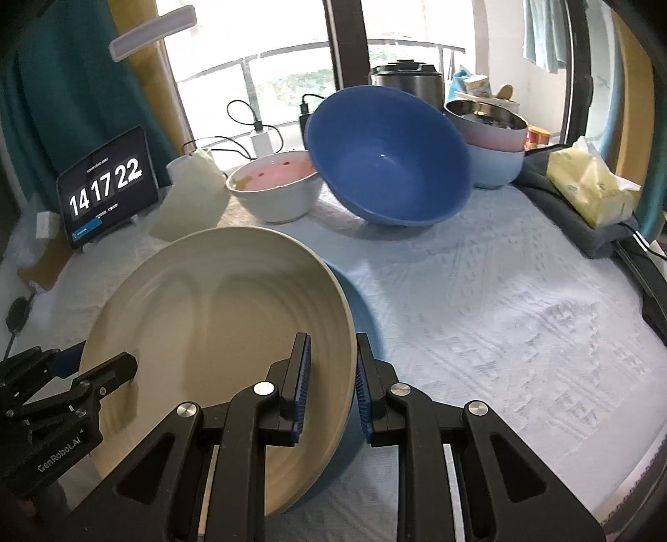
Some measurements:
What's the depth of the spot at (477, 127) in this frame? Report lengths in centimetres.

About 22.1 centimetres

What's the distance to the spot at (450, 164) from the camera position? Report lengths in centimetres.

About 22.8 centimetres

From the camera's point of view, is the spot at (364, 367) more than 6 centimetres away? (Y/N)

Y

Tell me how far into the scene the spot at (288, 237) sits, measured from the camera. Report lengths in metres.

About 0.165 metres

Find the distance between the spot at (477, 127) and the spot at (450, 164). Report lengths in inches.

About 2.7 inches

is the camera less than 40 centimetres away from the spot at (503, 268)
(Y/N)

Y

